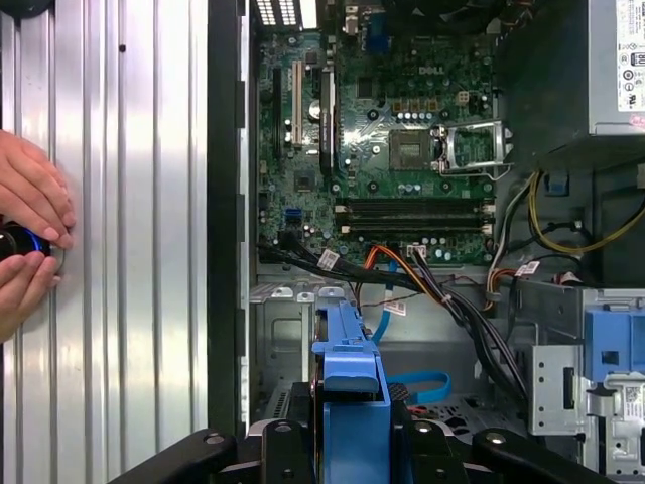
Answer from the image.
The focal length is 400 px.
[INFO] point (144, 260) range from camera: 0.443 metres
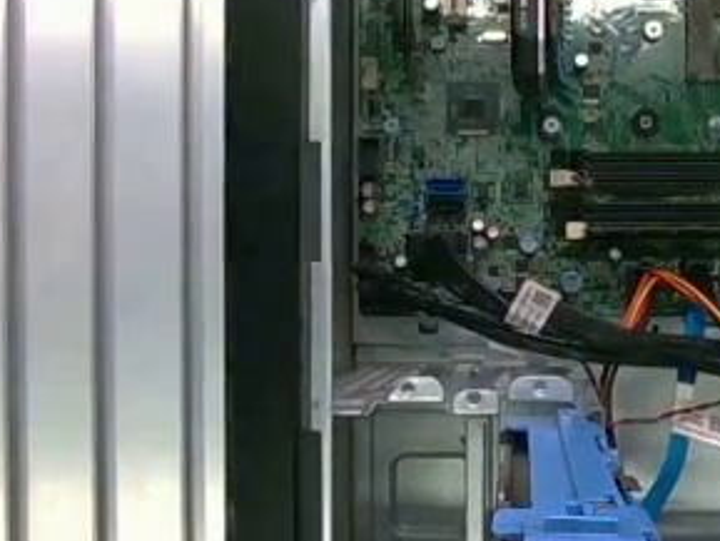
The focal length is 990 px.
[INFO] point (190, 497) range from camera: 0.450 metres
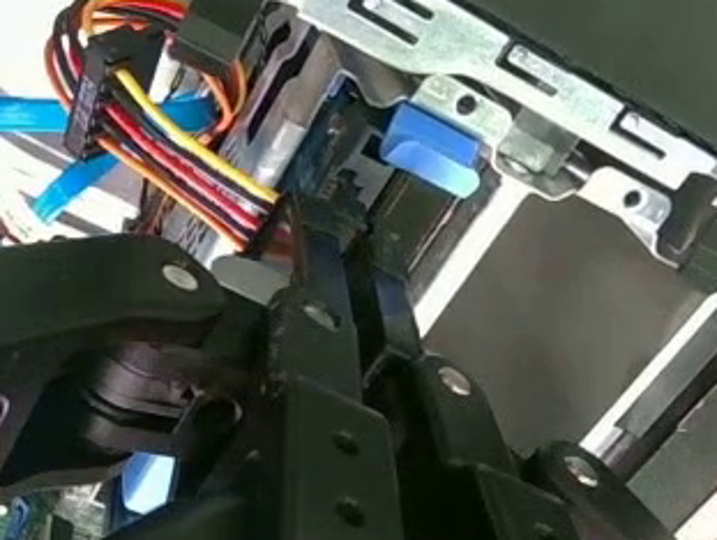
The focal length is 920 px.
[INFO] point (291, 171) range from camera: 0.166 metres
